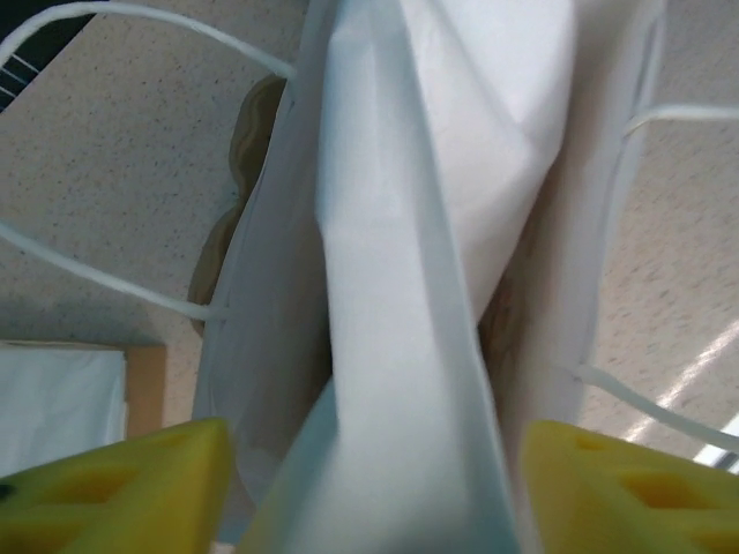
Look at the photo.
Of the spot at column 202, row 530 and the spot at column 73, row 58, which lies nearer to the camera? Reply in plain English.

Going with the spot at column 202, row 530.

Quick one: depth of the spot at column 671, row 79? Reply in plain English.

The camera is 15.1 inches from the spot at column 671, row 79.

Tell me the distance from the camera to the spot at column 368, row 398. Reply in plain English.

It's about 2.8 inches away.

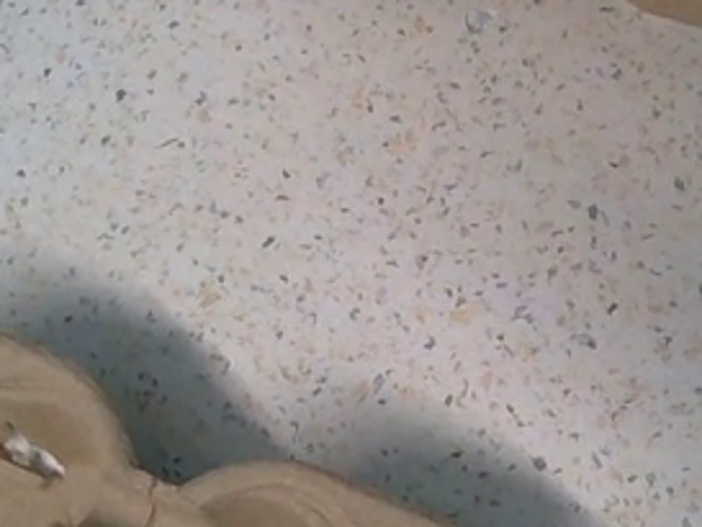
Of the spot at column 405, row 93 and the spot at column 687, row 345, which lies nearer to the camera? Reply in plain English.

Going with the spot at column 687, row 345.

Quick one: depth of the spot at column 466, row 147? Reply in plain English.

The camera is 11.9 inches from the spot at column 466, row 147.

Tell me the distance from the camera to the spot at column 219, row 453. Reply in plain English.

It's about 11.5 inches away.

